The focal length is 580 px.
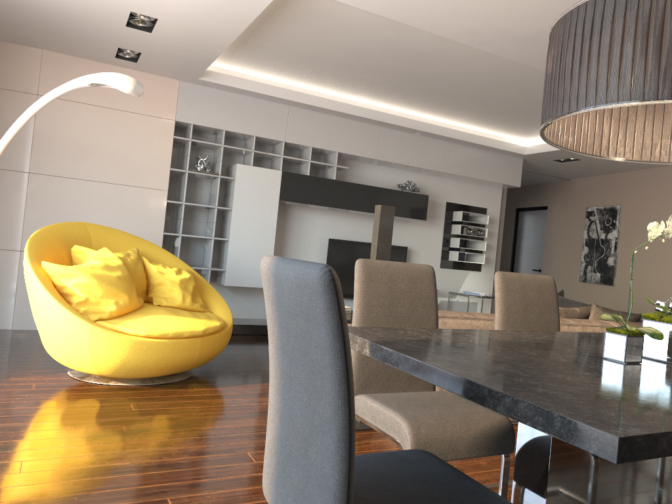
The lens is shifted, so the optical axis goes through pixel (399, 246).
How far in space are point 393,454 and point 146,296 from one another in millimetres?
3365

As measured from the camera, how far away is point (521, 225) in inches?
423

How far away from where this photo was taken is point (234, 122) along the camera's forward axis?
6.00 meters

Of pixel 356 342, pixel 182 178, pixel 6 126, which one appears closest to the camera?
pixel 356 342

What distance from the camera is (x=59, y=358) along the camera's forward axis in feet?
11.3

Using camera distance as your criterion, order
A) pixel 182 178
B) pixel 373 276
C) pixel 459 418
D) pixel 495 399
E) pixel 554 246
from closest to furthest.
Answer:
pixel 495 399 < pixel 459 418 < pixel 373 276 < pixel 182 178 < pixel 554 246

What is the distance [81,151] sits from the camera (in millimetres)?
5305

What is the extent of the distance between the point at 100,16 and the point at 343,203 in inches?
124

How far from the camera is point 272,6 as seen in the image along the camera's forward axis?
4161 mm

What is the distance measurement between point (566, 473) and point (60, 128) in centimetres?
538

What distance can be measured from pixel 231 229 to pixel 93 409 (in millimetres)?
3088

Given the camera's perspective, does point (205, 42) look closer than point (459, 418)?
No

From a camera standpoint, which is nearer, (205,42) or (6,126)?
(205,42)

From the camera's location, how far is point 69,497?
209 centimetres

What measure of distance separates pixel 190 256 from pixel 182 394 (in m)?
2.85

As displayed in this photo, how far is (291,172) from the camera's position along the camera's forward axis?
20.8ft

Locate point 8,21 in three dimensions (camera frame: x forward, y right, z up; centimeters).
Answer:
(450, -305, 175)

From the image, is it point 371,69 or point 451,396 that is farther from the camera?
point 371,69

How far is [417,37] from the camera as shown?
4.49m

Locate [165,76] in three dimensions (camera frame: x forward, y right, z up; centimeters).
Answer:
(562, -228, 165)

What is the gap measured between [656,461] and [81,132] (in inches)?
214

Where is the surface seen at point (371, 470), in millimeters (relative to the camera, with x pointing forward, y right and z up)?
(1339, -66, -520)

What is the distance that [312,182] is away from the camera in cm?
645
